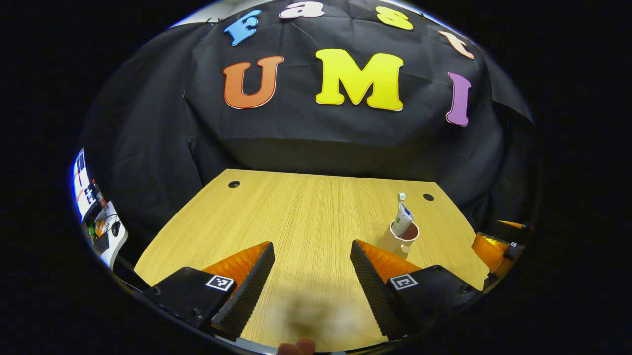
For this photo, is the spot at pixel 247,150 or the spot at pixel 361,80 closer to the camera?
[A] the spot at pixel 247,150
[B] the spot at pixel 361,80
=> [B]
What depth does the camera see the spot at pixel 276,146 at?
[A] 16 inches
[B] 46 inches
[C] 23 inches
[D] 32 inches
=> [C]
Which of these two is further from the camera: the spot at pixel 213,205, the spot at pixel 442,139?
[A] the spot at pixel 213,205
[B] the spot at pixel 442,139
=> [B]
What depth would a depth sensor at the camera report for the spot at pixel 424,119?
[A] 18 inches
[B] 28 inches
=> [A]
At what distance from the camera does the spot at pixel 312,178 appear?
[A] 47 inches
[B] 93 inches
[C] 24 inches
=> [C]
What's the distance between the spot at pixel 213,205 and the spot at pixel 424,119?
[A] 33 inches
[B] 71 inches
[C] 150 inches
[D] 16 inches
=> [A]
